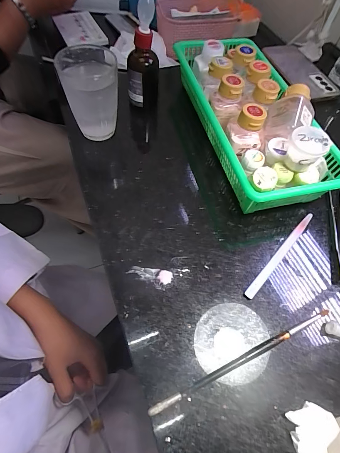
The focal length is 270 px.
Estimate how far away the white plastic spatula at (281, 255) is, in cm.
29.5
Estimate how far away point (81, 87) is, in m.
0.301
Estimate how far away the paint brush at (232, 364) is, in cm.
23.7
